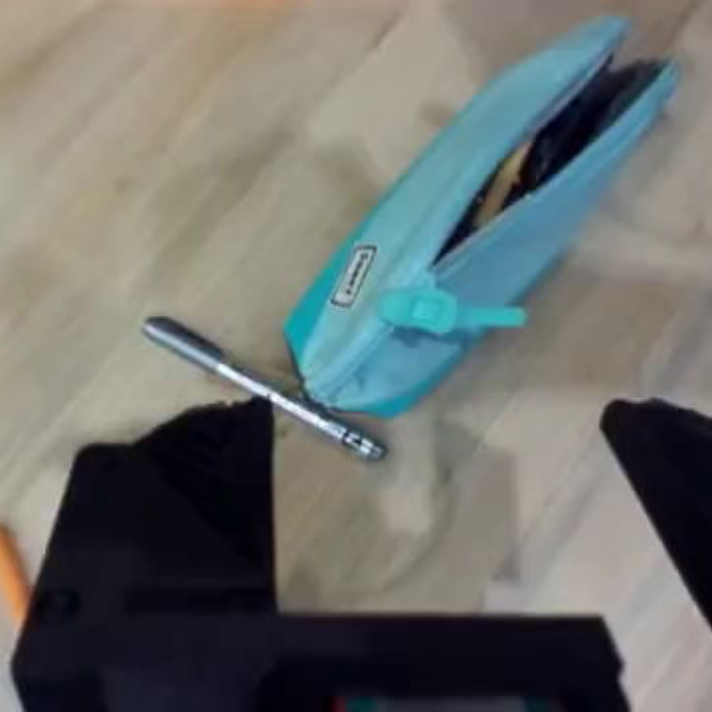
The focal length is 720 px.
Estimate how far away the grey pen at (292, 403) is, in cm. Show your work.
Actual size ≈ 14.0 cm
Edge pixels: (146, 320), (383, 456)
Size in the image = √((383 - 146)² + (456 - 320)²) = 273 px
Depth = focal length × actual size / size in the image = 720 × 14.0 / 273 = 36.9 cm
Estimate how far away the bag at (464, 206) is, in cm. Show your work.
Actual size ≈ 7.7 cm
Edge pixels: (414, 165), (543, 272)
Size in the image = √((543 - 414)² + (272 - 165)²) = 168 px
Depth = focal length × actual size / size in the image = 720 × 7.7 / 168 = 33.0 cm
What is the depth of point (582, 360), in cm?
39.2
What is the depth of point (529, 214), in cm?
30.0
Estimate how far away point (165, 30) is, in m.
0.409
